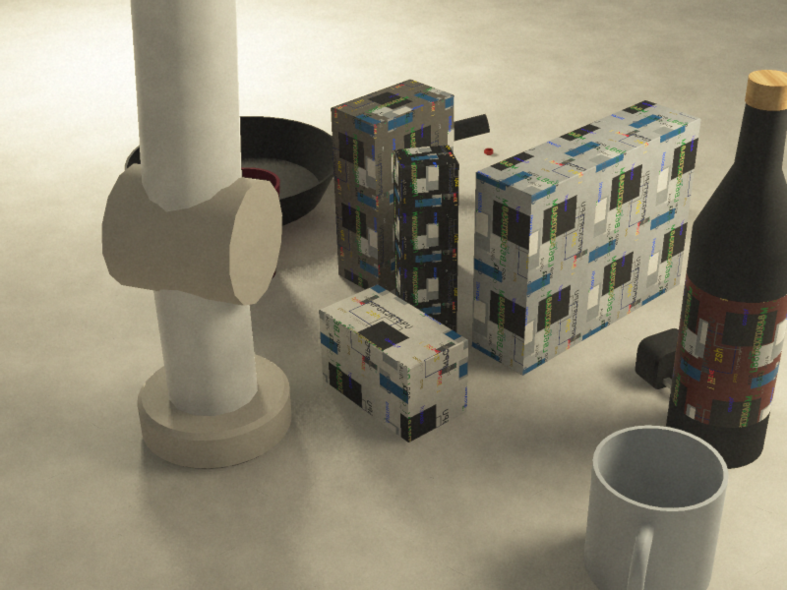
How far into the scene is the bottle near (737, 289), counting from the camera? Around 31.8 in
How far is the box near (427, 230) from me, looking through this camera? Around 37.7 in
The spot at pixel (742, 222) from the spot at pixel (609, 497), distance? Around 8.3 in
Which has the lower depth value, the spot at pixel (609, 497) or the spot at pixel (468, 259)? The spot at pixel (609, 497)
